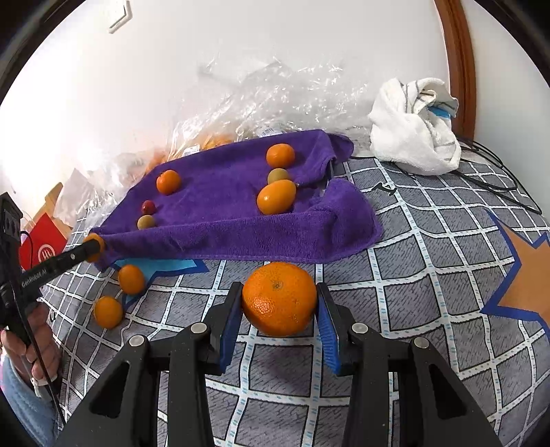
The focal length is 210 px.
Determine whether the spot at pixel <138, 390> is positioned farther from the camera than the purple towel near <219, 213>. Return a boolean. False
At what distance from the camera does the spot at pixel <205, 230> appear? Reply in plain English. I'd estimate 6.8 inches.
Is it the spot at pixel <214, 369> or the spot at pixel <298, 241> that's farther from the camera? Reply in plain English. The spot at pixel <298, 241>, it's more distant.
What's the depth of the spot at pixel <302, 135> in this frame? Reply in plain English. The camera is 11.6 inches from the spot at pixel <302, 135>.
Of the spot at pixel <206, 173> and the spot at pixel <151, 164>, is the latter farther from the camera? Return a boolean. True
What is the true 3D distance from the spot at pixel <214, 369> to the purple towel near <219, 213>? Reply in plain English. The distance is about 7.7 inches.
